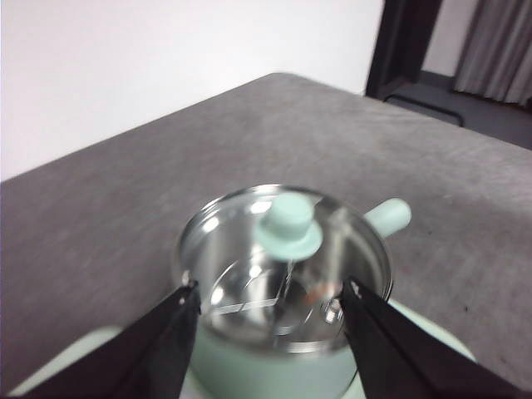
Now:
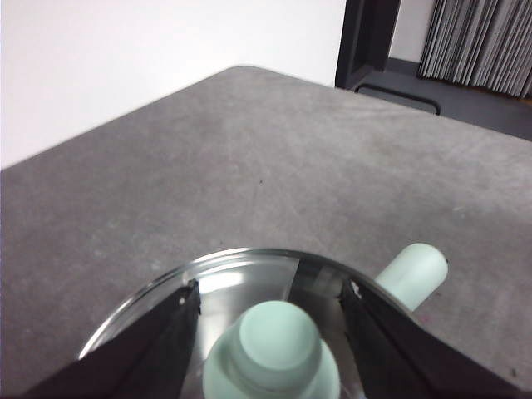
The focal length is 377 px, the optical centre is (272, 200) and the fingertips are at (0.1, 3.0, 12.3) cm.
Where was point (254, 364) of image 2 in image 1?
[281, 218]
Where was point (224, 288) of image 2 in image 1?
[264, 210]
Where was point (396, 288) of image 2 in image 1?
[372, 222]
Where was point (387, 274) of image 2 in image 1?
[368, 213]
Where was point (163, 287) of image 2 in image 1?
[229, 203]
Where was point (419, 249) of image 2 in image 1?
[393, 203]
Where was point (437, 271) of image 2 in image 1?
[403, 216]
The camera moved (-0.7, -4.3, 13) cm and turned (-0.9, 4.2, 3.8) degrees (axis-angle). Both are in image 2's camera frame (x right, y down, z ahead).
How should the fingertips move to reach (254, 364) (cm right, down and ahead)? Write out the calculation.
Same point in image 1: (281, 218)
Lens distortion: small
Without the rotation = (281, 218) rotated by (0.9, -4.2, -3.8) degrees = (254, 212)
Parallax in y = 212 - 364 = -152 px
Pixels from centre = 212 - 200 = 12 px
Depth = (focal length * move down - pixels from centre * move ahead) / parallax = (377 * (-4.3) - 12 * 13) / (-152) = (-1621.1 - 156) / (-152) = -1777.1 / (-152) = 11.7 cm
Right of the camera = (x - centre x) * depth / focal length = (254 - 272) * 11.7 / 377 = -0.6 cm
Down from the camera = (y - centre y) * depth / focal length = (364 - 200) * 11.7 / 377 = 5.1 cm
Offset = (right, down, depth) - fingertips = (-0.6, 5.1, 11.7) - (0.1, 3.0, 12.3) = (-0.7, 2.1, -0.6) cm
Between the fingers? maybe
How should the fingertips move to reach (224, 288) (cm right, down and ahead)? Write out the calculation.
Same point in image 1: (264, 210)
Lens distortion: small
Without the rotation = (264, 210) rotated by (0.9, -4.2, -3.8) degrees = (237, 206)
Parallax in y = 206 - 288 = -82 px
Pixels from centre = 206 - 200 = 6 px
Depth = (focal length * move down - pixels from centre * move ahead) / parallax = (377 * (-4.3) - 6 * 13) / (-82) = (-1621.1 - 78) / (-82) = -1699.1 / (-82) = 20.7 cm
Right of the camera = (x - centre x) * depth / focal length = (224 - 272) * 20.7 / 377 = -2.6 cm
Down from the camera = (y - centre y) * depth / focal length = (288 - 200) * 20.7 / 377 = 4.8 cm
Offset = (right, down, depth) - fingertips = (-2.6, 4.8, 20.7) - (0.1, 3.0, 12.3) = (-2.7, 1.8, 8.4) cm
Between the fingers? no
